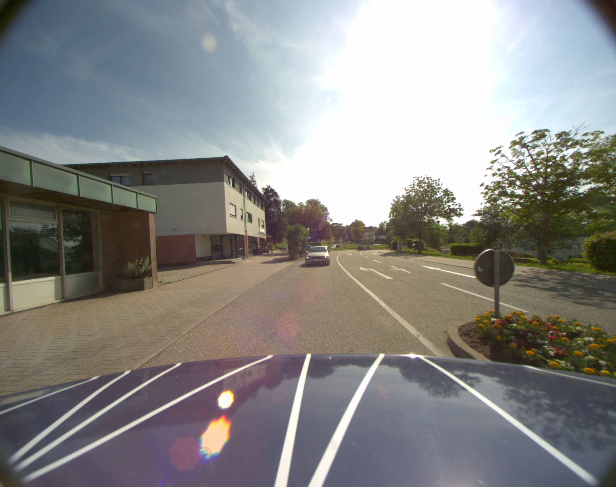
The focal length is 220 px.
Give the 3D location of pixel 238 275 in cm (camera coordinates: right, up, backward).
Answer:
(-401, -166, -1227)

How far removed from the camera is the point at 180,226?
19.0 metres

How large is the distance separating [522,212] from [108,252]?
1894 centimetres

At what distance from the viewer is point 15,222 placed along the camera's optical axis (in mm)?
5393

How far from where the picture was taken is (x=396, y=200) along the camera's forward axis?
1272 inches

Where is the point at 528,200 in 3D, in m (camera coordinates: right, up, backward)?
(9.89, 2.06, -9.74)

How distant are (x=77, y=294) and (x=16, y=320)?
1.51 metres

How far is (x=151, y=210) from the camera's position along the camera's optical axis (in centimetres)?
819

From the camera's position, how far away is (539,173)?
10.5 meters

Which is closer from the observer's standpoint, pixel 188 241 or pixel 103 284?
pixel 103 284

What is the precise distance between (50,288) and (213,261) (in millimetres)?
13603

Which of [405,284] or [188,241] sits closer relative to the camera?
[405,284]

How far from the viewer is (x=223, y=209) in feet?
62.1

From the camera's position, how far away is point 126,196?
23.2 ft

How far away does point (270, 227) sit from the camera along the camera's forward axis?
2046 inches

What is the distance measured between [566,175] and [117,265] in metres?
18.4

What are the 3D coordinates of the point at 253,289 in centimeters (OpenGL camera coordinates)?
(-209, -166, -818)

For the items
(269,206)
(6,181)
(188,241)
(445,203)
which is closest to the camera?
(6,181)

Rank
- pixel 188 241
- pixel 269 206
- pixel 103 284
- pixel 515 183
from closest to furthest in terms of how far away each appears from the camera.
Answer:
1. pixel 103 284
2. pixel 515 183
3. pixel 188 241
4. pixel 269 206

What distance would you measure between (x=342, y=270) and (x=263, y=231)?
23.5 metres

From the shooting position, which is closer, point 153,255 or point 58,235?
point 58,235

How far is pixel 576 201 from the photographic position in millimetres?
9633

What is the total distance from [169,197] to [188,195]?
166 cm
